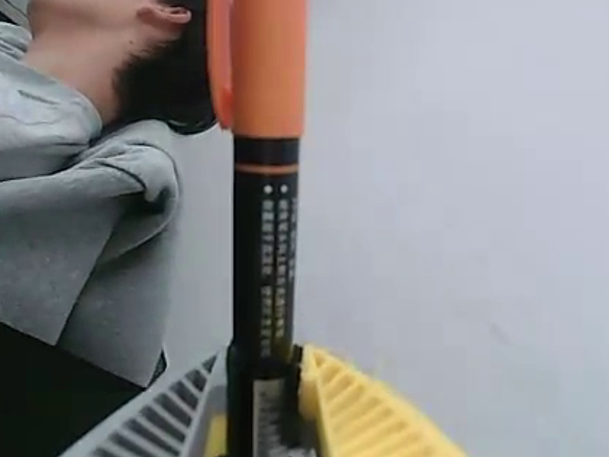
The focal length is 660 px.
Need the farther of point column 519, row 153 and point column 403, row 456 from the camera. Point column 519, row 153 is more distant.
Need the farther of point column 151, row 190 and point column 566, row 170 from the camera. Point column 566, row 170 is more distant.
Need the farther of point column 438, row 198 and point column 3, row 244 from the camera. Point column 438, row 198 is more distant.
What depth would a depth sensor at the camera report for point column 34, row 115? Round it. I'd estimate 54 cm.
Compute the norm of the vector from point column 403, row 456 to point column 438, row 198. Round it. Estimated: 100 cm.
